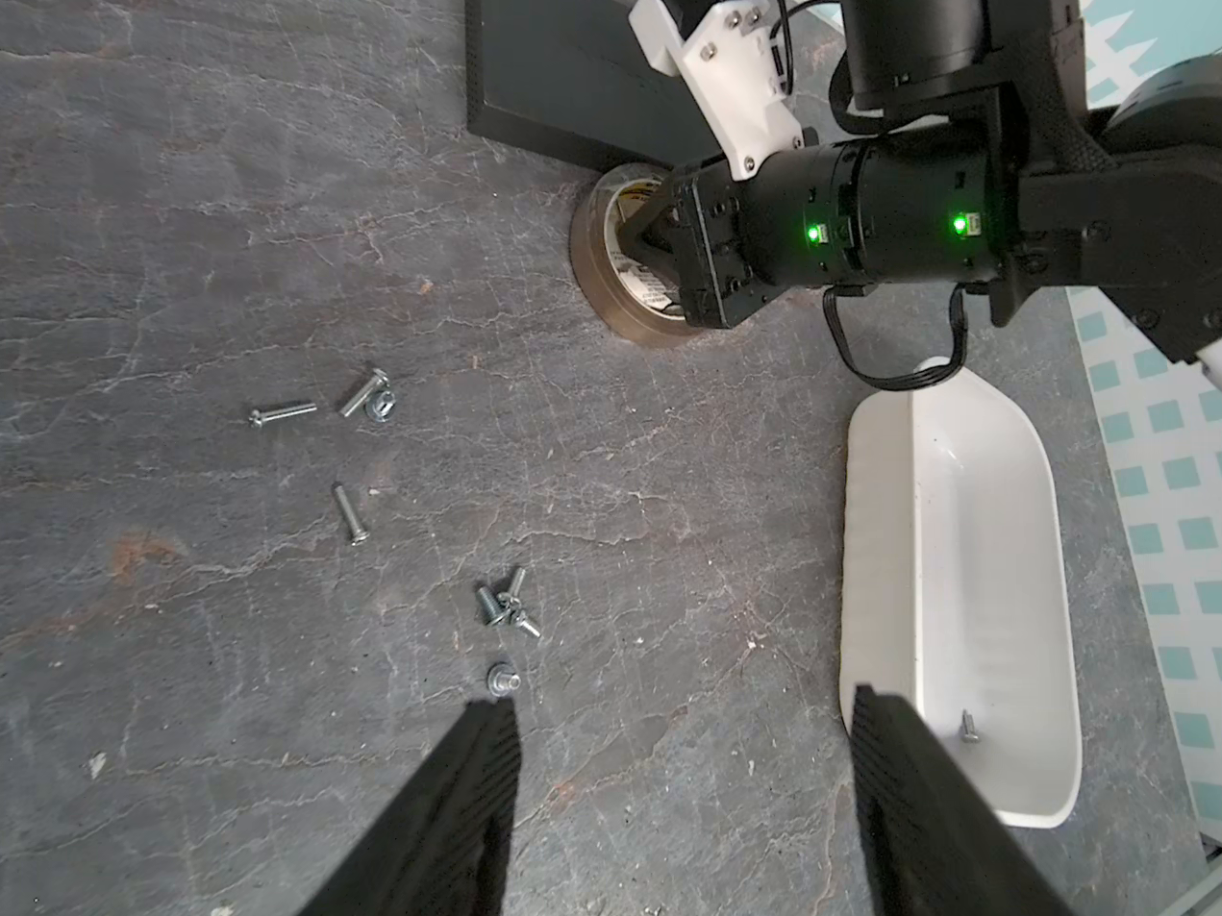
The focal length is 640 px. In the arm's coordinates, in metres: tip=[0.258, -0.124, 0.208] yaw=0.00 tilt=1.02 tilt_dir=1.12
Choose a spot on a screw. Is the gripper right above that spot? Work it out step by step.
Screw: at (305, 406)
Going straight down, the gripper lands at: (376, 699)
Gap right in the image ≈ -0.044 m
Gap up in the image ≈ 0.098 m
Image right, in the arm's axes = (cos(yaw), sin(yaw)) = (cos(0.00), sin(0.00)) = (1.000, 0.000)
Image up, in the arm's axes = (-sin(yaw), cos(yaw)) = (0.000, 1.000)
Move = gap right × image right + gap up × image up = -0.044 × (1.000, 0.000) + 0.098 × (0.000, 1.000) = (-0.044, 0.098) m
Goal = tip + move = (0.258, -0.124) + (-0.044, 0.098) = (0.214, -0.026) m
Distance to move = √((-0.044)² + 0.098²) = 0.107 m
Lined up (within 0.02 m)? 0.107 ≥ 0.02, so no
